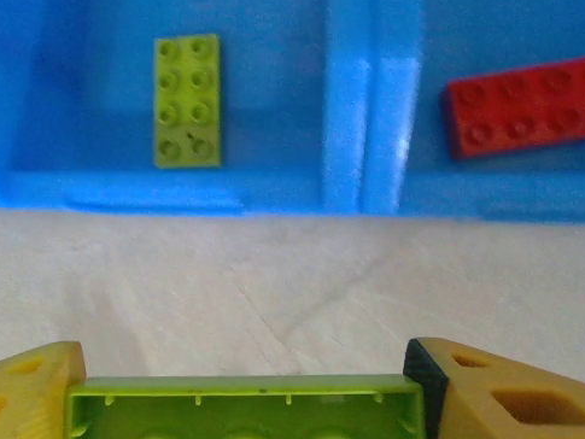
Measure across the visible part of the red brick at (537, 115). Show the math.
Real span: about 3.2 cm
Edges: (529, 67), (542, 146)
Span in pixels = sqrt((542 - 529)^2 + (146 - 67)^2) = 80 px
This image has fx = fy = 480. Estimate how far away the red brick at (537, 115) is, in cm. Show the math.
Distance from the camera = focal length * real span / span in pixels = 480 * 3.2 / 80 = 19.2 cm
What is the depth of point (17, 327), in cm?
24.7
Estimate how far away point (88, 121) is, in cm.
24.6
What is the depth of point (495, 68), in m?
0.213
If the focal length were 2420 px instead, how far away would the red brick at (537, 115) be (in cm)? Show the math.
Distance from the camera = focal length * real span / span in pixels = 2420 * 3.2 / 80 = 96.8 cm
